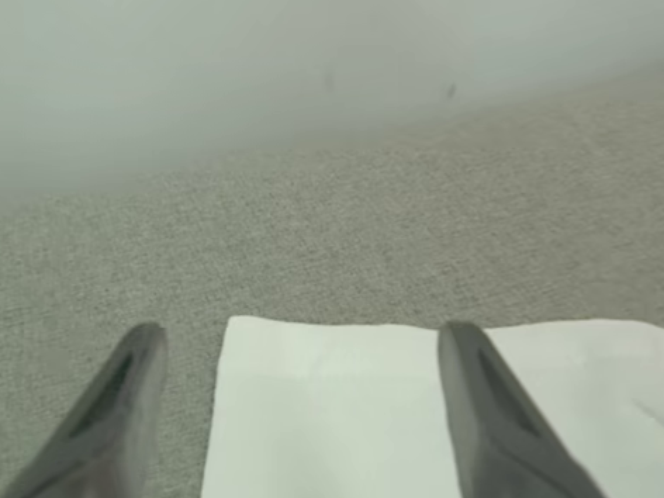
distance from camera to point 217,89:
36 cm
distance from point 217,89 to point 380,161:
15 cm
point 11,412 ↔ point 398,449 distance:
9 cm
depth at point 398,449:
15 cm
